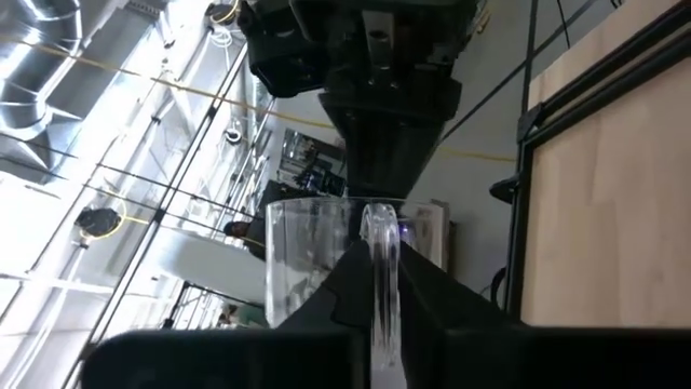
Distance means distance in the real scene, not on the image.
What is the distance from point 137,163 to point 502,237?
344.3 centimetres

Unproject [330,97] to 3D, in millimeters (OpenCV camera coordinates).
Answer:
(-8, -46, 161)

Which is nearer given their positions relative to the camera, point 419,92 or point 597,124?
point 419,92

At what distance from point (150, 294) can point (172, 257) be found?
0.51 metres

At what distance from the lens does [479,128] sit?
294.2cm

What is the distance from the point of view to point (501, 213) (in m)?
2.21

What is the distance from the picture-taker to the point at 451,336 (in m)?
0.06

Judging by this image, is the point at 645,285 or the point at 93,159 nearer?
the point at 645,285

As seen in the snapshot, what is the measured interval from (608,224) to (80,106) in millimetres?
3554

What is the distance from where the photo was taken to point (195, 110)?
4.06m

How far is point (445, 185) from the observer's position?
3.21 m

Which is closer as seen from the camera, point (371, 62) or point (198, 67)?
point (371, 62)

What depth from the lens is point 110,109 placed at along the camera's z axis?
10.261 ft

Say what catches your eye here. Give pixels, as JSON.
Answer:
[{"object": "clear mug", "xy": [325, 265]}]

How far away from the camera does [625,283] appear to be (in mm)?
394

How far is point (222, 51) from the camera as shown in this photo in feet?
13.83

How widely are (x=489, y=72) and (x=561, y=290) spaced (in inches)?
122.76

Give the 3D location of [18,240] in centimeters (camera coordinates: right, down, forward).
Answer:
(-249.9, 32.7, 262.7)
